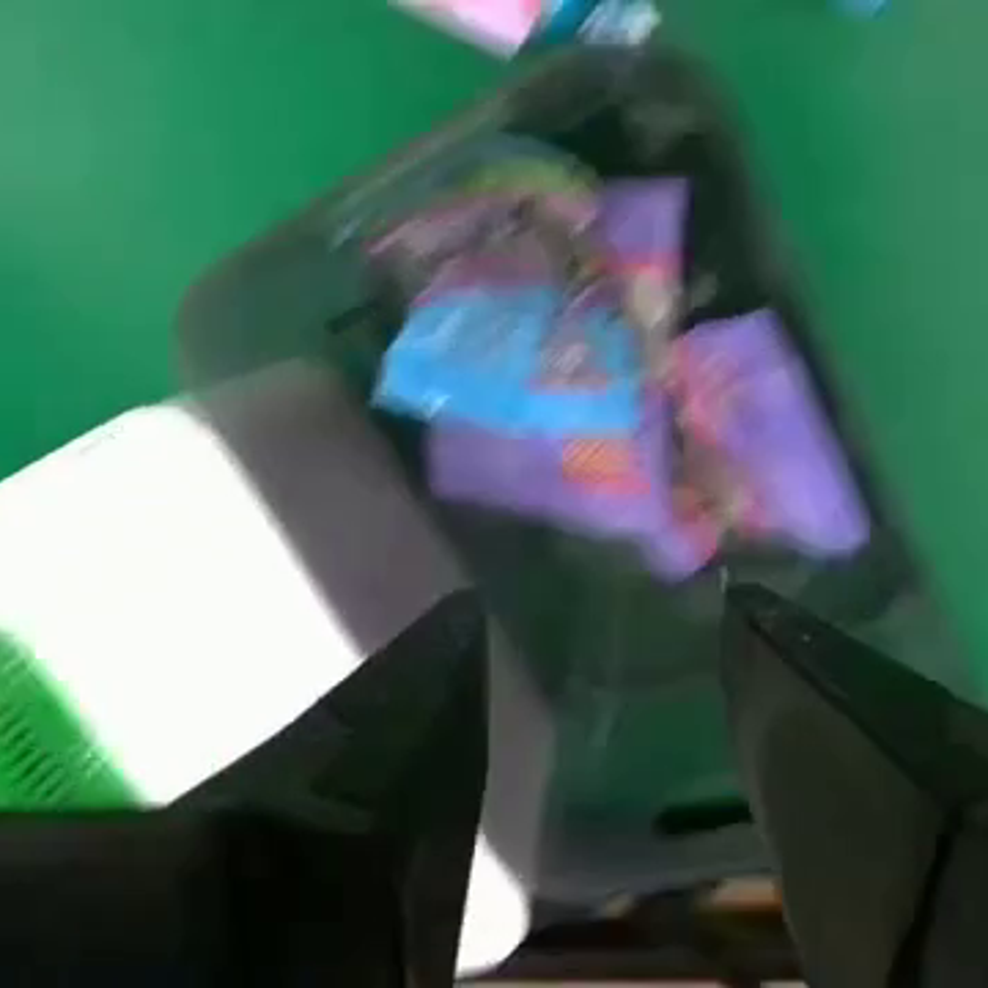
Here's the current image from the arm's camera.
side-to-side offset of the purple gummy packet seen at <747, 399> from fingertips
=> 0.050 m to the right.
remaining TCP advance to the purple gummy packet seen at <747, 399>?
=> 0.133 m.
